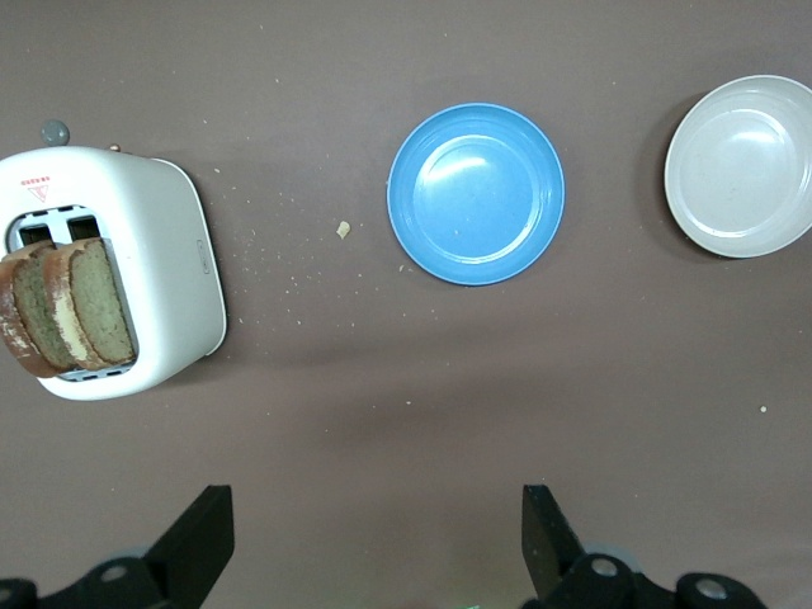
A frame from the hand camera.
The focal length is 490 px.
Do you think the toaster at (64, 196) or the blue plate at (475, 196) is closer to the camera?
toaster
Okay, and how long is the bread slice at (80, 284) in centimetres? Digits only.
9.9
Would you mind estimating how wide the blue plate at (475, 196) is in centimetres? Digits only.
19.9
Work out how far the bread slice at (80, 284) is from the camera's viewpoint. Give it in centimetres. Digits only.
38.0
